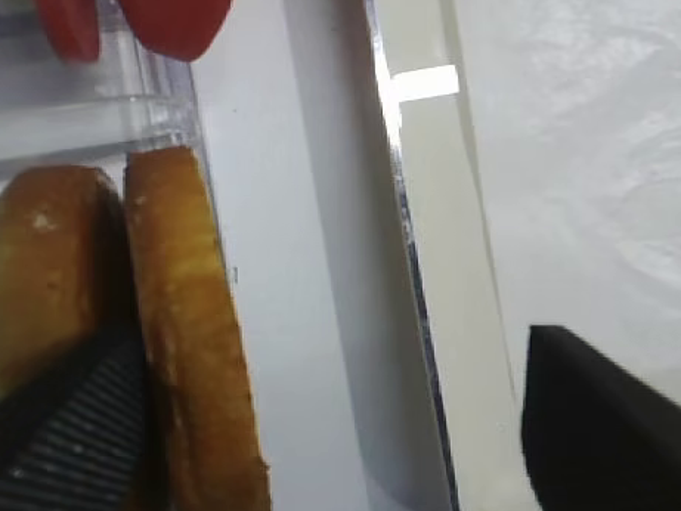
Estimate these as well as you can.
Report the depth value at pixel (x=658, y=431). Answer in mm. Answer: Roughly 85 mm.
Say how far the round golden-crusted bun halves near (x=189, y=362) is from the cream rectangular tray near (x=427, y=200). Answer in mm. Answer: Roughly 128 mm.
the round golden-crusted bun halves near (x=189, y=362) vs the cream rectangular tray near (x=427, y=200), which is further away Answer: The cream rectangular tray.
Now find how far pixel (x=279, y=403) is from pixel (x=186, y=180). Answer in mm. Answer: Roughly 109 mm.
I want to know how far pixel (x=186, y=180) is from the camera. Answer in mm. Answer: Roughly 144 mm.
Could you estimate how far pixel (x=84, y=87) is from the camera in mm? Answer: Roughly 219 mm.
